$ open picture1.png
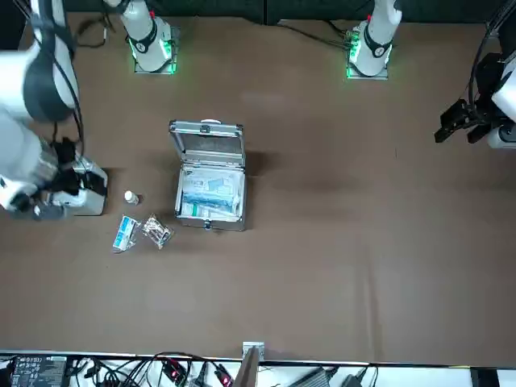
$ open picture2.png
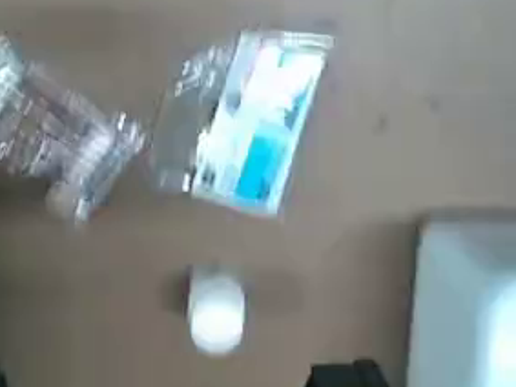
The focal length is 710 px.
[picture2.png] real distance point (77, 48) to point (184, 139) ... 88 mm
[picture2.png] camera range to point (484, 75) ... 453 mm
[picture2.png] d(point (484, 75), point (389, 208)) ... 103 mm
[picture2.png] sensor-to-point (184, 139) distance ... 447 mm
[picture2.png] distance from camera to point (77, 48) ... 428 mm
